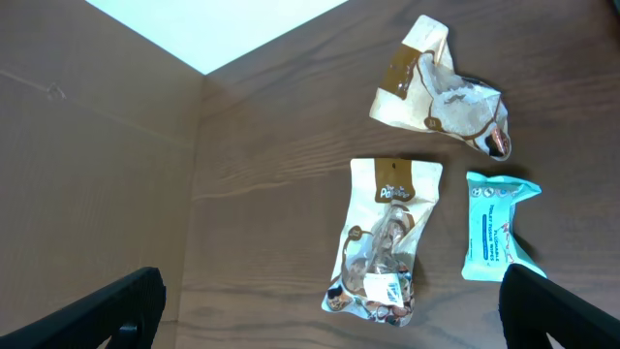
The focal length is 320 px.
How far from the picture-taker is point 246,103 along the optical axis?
70.0 cm

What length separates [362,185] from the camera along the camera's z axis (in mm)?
482

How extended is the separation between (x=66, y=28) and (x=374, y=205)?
638 mm

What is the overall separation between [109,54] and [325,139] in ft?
1.553

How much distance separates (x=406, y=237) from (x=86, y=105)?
23.89 inches

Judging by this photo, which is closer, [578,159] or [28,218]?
[578,159]

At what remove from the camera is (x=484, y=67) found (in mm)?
433

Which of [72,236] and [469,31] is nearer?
[469,31]

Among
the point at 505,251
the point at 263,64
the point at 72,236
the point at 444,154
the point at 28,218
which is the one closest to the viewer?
the point at 505,251

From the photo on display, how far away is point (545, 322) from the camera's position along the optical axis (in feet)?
0.246

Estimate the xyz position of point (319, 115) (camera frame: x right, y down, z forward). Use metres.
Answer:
(0.012, -0.107, 0.574)

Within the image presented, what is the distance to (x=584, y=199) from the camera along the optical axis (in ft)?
1.107

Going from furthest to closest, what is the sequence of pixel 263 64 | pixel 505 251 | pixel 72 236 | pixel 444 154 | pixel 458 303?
pixel 263 64 → pixel 72 236 → pixel 444 154 → pixel 458 303 → pixel 505 251

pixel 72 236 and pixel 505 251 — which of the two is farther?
pixel 72 236

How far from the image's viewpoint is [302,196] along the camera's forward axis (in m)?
0.548

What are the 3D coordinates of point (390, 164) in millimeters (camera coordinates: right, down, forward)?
(111, -15, 446)

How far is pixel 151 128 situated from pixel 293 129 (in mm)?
321

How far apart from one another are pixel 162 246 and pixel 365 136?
0.474 m

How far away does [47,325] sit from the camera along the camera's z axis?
0.063 meters

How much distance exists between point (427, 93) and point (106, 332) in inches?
16.93

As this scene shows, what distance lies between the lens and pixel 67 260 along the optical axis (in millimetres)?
518

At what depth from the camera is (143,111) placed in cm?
67.1

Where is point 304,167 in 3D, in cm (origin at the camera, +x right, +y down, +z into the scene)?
(-1.4, -1.3, 56.2)
